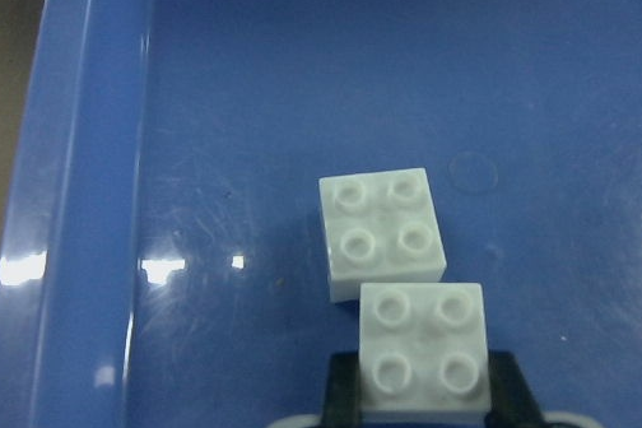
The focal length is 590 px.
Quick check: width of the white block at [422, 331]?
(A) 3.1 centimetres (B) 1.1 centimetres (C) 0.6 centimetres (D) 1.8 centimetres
A
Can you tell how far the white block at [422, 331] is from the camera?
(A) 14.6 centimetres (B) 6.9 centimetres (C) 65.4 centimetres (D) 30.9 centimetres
A
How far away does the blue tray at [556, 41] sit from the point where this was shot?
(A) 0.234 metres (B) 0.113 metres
A
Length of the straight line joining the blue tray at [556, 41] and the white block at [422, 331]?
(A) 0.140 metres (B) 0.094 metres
A
